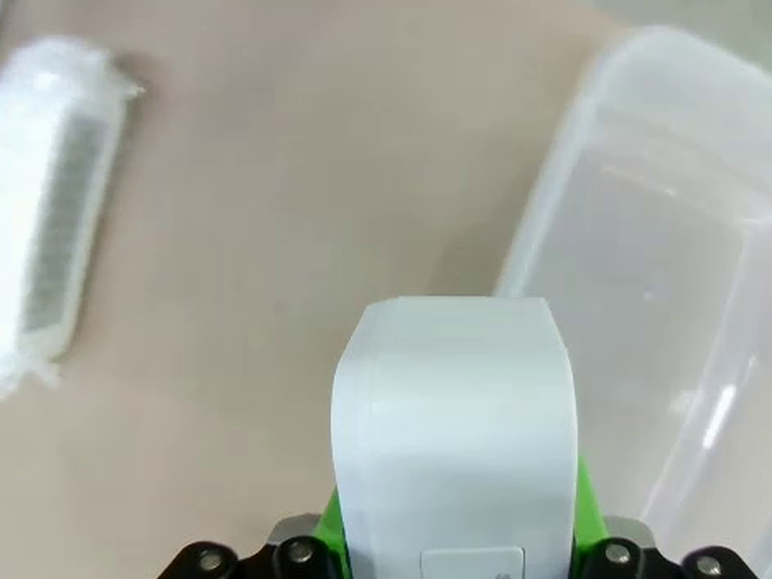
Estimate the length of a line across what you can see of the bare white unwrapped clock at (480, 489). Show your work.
Actual span ~ 4.3 cm
Endpoints: (338, 489), (575, 489)
Apparent span = 575 - 338 = 237 px
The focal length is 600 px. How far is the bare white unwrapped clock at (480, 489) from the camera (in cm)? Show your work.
Distance = focal length * actual span / apparent span = 600 * 4.3 / 237 = 10.9 cm
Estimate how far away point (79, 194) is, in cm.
26.2
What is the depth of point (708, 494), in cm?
35.6
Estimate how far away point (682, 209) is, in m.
0.330
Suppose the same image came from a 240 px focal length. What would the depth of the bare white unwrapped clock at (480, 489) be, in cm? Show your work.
Distance = focal length * actual span / apparent span = 240 * 4.3 / 237 = 4.4 cm
